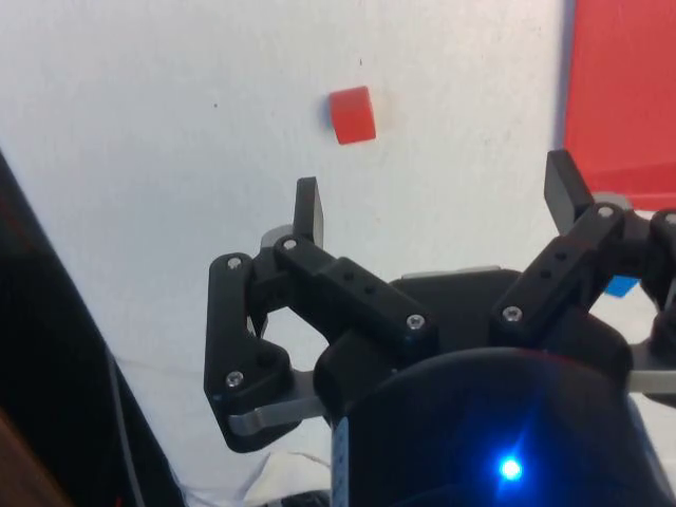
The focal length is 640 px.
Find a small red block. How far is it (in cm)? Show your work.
Position in the image: (351, 108)
Endpoints: (347, 90), (356, 141)
Apparent size = √((356 − 347)² + (141 − 90)²) = 52 px
True size ≈ 3.8 cm
Distance = focal length × true size ÷ apparent size = 640 × 3.8 ÷ 52 = 46.8 cm
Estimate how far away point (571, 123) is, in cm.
49.6
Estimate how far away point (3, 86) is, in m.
0.48
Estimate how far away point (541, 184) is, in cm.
54.4
